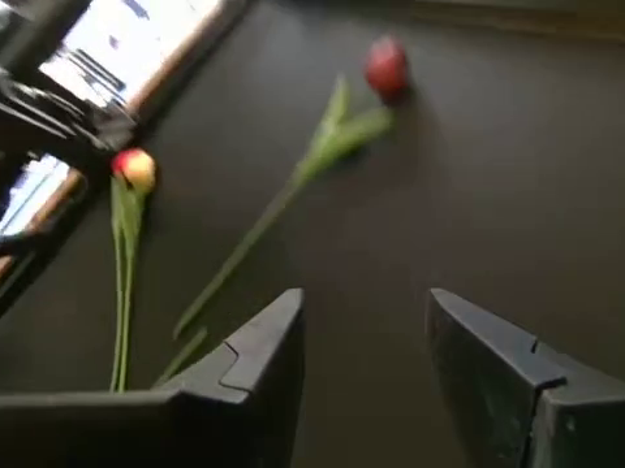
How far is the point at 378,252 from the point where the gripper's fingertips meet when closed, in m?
0.212

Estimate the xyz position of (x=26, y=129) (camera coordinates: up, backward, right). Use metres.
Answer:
(0.081, -0.334, -0.219)

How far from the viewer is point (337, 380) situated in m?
0.288

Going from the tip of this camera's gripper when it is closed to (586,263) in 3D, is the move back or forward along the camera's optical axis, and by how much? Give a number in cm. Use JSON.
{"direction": "forward", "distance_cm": 12.4}

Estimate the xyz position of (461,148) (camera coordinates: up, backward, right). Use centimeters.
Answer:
(6.5, -31.7, 11.4)

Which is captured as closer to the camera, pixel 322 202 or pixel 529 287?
pixel 529 287

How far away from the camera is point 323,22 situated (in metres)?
0.521

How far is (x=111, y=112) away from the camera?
2.243 feet

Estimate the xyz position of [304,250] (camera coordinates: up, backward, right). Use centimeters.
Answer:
(-1.4, -36.3, -0.7)

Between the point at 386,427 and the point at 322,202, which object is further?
the point at 322,202

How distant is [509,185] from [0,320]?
0.719m

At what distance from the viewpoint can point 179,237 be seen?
480mm

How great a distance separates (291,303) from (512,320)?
19.6 centimetres

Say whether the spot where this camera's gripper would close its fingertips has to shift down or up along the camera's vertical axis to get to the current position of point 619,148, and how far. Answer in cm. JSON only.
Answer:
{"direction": "up", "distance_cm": 7.1}

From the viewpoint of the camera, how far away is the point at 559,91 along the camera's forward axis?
292 millimetres

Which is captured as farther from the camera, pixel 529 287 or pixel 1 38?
pixel 1 38

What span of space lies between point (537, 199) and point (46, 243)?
66.6 centimetres

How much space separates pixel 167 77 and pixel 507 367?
2.370 feet

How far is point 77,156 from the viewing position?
61.6 cm

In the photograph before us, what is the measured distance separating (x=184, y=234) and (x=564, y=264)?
0.376 metres

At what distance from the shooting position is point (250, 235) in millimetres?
411

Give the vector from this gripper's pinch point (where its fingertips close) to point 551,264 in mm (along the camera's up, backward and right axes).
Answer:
(0, -134, 125)

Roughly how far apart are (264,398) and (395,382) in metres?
0.223

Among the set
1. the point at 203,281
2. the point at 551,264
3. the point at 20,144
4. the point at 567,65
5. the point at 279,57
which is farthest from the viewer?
the point at 279,57

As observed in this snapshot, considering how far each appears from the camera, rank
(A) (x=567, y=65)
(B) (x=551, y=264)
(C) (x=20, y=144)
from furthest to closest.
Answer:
(C) (x=20, y=144) > (A) (x=567, y=65) > (B) (x=551, y=264)

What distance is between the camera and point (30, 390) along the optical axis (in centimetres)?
50.9

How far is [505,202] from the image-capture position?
0.909 ft
